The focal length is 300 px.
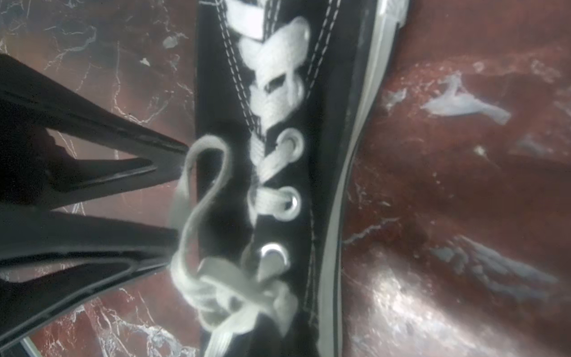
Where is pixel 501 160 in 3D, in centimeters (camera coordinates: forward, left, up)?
(10.3, -7.2, 0.6)

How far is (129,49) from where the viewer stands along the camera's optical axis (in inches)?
7.76

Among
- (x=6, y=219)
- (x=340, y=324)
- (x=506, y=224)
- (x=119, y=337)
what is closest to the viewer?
(x=6, y=219)

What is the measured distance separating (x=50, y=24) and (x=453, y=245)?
1.097 feet

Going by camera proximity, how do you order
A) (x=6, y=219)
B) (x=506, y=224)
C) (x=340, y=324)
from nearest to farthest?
(x=6, y=219) < (x=506, y=224) < (x=340, y=324)

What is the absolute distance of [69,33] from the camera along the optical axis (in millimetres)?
235

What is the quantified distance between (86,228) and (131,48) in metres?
0.150

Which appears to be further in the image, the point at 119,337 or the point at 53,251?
the point at 119,337

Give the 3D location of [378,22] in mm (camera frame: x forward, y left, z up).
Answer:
(91, -29, 45)

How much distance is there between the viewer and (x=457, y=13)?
0.103 m

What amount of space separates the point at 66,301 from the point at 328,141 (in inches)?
4.05

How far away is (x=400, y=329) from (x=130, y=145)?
129 millimetres

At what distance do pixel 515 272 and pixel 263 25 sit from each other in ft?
0.371

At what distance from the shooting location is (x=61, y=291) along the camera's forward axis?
0.106 meters

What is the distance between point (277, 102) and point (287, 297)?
54 mm

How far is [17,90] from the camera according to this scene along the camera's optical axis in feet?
0.342

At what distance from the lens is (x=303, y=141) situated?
91 millimetres

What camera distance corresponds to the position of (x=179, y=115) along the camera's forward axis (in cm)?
18.0

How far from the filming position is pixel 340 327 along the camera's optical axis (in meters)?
0.140

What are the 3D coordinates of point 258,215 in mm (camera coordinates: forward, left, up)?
(95, 9, -10)

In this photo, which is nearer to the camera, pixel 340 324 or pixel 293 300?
pixel 293 300

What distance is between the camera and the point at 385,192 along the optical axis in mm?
125
